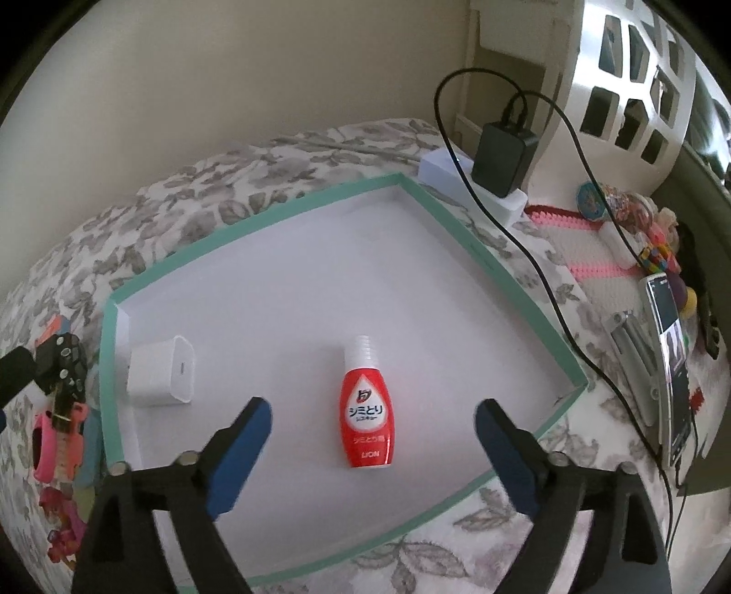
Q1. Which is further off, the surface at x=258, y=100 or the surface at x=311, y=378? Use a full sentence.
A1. Ranking the surface at x=258, y=100 and the surface at x=311, y=378 by depth, the farther comes out as the surface at x=258, y=100.

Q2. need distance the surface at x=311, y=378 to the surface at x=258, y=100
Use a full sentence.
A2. The straight-line distance between the surface at x=311, y=378 and the surface at x=258, y=100 is 17.3 inches.

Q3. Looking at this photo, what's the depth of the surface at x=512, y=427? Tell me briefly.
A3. The surface at x=512, y=427 sits 3.2 inches from the camera.

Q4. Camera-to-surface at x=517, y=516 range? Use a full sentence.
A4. The surface at x=517, y=516 lies at roughly 4.8 inches from the camera.

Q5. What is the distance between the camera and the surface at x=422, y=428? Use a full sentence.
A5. The camera is separated from the surface at x=422, y=428 by 6.0 inches.

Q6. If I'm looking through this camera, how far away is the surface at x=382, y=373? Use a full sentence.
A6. The distance from the camera to the surface at x=382, y=373 comes out to 6.6 inches.

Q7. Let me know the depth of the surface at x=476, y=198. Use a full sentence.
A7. The range from the camera to the surface at x=476, y=198 is 8.5 inches.

